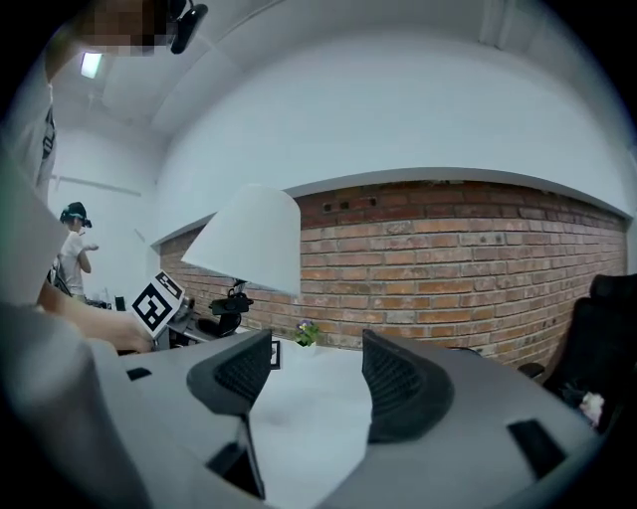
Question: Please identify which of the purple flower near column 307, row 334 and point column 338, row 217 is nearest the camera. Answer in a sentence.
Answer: When the purple flower near column 307, row 334 and point column 338, row 217 are compared by distance to the camera, the closer is the purple flower near column 307, row 334.

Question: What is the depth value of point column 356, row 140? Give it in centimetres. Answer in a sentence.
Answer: Relative to the camera, point column 356, row 140 sits at a depth of 44.7 centimeters.

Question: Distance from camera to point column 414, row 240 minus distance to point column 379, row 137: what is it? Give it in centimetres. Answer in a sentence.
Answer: How much farther point column 414, row 240 is than point column 379, row 137 from the camera: 8.8 centimeters.

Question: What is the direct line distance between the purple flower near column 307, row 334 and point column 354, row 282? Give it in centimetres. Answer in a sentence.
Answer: A straight line from the purple flower near column 307, row 334 to point column 354, row 282 would be 27.2 centimeters long.

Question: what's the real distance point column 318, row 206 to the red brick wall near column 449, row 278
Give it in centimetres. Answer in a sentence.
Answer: A straight line from point column 318, row 206 to the red brick wall near column 449, row 278 would be 60.7 centimeters long.

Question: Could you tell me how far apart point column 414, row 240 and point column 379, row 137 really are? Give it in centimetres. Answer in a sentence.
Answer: The real-world distance between point column 414, row 240 and point column 379, row 137 is approximately 39.0 centimeters.

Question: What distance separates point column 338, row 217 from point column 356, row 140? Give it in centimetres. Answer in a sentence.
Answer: In the real scene, point column 338, row 217 and point column 356, row 140 are separated by 30.2 centimeters, point to point.

